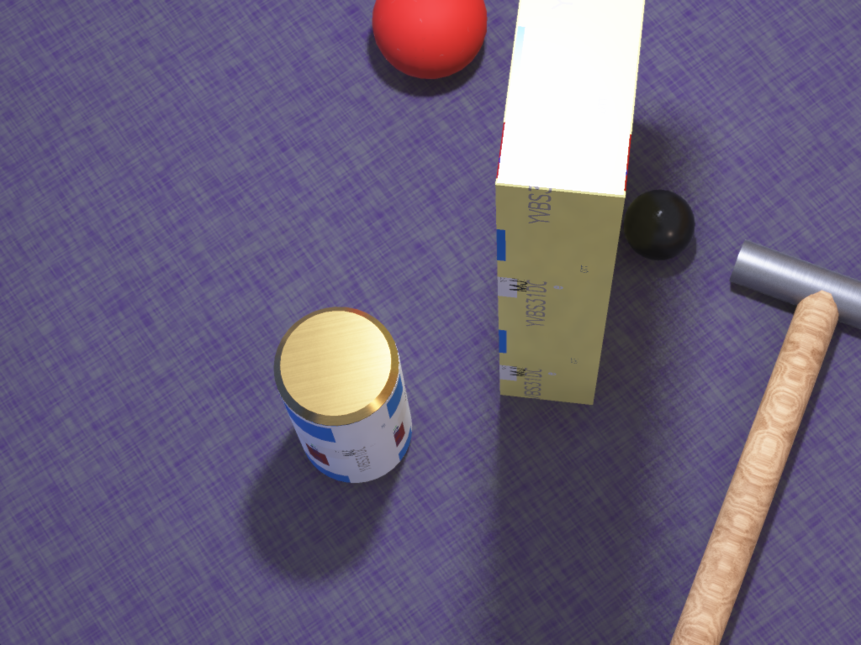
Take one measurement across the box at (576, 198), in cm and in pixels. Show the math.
Physical size ≈ 5.5 cm
Edges: (495, 190), (623, 203)
Size in pixels = √((623 − 495)² + (203 − 190)²) = 129 px
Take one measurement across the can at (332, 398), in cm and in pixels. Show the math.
Physical size ≈ 6.3 cm
Edges: (288, 412), (403, 377)
Size in pixels = √((403 − 288)² + (412 − 377)²) = 120 px
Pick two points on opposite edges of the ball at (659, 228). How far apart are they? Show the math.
Physical size ≈ 4.1 cm
Edges: (659, 190), (659, 259)
Size in pixels = 259 − 190 = 69 px
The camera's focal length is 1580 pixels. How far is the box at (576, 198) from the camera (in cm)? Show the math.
Distance = focal length × physical size / size in pixels = 1580 × 5.5 / 129 = 67.4 cm
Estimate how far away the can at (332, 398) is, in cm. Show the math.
Distance = focal length × physical size / size in pixels = 1580 × 6.3 / 120 = 83.0 cm
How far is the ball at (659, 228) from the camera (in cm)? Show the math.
Distance = focal length × physical size / size in pixels = 1580 × 4.1 / 69 = 93.9 cm
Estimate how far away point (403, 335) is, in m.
0.956
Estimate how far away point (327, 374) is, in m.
0.820
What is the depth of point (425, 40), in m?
0.964
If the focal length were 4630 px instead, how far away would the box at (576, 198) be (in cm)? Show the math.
Distance = focal length × physical size / size in pixels = 4630 × 5.5 / 129 = 197.4 cm
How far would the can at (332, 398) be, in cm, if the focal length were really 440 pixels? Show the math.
Distance = focal length × physical size / size in pixels = 440 × 6.3 / 120 = 23.1 cm
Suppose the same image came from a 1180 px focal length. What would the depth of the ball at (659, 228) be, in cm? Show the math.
Distance = focal length × physical size / size in pixels = 1180 × 4.1 / 69 = 70.1 cm
